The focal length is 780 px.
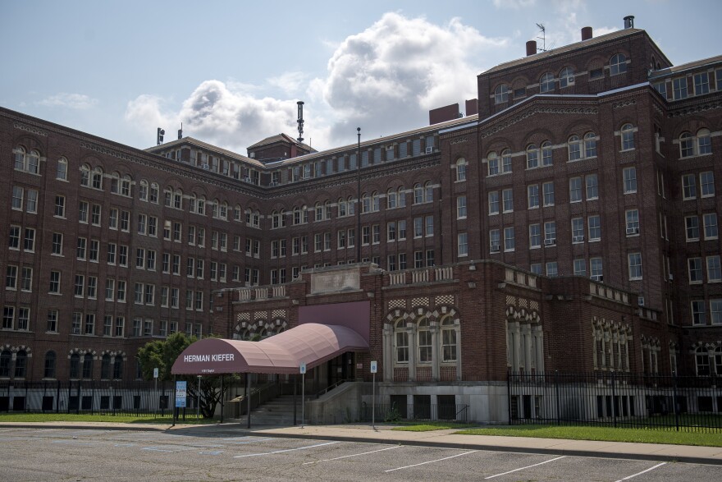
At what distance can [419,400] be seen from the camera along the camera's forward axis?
38562 millimetres

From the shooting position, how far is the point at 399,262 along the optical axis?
247 ft

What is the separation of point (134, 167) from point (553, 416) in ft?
155

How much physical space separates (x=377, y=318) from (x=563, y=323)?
10.6 meters

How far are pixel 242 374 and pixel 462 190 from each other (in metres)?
30.0

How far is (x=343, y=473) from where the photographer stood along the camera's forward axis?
60.0 ft

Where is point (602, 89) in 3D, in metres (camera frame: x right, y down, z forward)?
(19.21, -12.07, 62.03)

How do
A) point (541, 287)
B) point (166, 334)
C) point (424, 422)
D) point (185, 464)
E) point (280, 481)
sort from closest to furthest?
point (280, 481) < point (185, 464) < point (424, 422) < point (541, 287) < point (166, 334)

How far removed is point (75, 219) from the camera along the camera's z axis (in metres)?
65.9

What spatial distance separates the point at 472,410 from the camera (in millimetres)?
36219

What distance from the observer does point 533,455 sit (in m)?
22.3

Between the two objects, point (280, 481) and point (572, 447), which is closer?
point (280, 481)

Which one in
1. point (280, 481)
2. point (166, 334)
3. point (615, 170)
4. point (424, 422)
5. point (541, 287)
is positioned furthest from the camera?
point (166, 334)

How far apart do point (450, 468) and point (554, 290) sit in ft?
84.0

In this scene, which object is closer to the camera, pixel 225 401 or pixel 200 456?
pixel 200 456

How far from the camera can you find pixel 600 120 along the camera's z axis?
59688 mm

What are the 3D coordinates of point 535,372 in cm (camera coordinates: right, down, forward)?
(911, 686, 4075)

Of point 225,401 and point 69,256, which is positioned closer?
point 225,401

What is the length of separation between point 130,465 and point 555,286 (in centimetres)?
2924

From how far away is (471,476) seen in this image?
17953mm

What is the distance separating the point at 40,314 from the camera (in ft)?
204

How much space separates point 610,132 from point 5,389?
48907mm

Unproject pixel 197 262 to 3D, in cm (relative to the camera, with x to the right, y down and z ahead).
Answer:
(-1626, 212, 7750)
